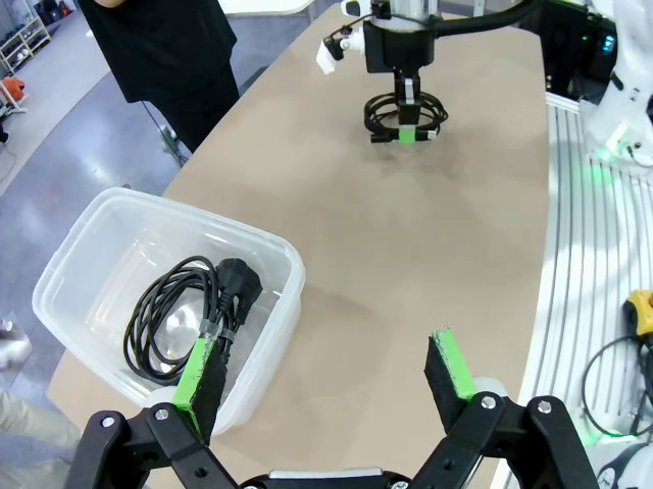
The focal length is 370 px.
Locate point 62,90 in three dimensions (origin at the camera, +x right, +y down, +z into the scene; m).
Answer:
(-2.669, -1.630, 2.827)

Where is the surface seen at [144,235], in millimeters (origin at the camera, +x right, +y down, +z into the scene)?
(-273, -22, 512)

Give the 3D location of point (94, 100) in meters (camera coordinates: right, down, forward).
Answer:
(-2.017, -1.312, 2.600)

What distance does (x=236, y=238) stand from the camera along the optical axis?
39.6cm

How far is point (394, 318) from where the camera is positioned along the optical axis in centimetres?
43.3

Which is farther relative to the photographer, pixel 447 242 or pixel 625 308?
pixel 625 308

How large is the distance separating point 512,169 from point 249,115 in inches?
19.08

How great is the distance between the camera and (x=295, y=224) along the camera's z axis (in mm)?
521

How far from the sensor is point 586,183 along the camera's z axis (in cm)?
67.4

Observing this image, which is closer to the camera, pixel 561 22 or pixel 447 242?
pixel 447 242

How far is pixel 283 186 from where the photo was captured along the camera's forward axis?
0.561 m

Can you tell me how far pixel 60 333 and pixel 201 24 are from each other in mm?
758

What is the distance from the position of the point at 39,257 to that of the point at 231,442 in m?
2.167

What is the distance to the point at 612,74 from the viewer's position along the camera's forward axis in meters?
0.616

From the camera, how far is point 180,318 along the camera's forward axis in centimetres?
45.7

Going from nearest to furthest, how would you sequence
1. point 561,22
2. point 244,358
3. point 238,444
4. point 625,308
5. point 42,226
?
point 238,444
point 244,358
point 625,308
point 561,22
point 42,226

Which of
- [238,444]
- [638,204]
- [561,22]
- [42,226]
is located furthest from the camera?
[42,226]

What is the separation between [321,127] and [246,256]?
0.313 metres

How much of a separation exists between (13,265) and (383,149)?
2.451 m

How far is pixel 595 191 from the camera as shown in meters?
0.662

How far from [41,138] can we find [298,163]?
3.186 meters

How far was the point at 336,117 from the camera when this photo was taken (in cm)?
63.5

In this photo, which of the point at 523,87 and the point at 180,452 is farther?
the point at 523,87
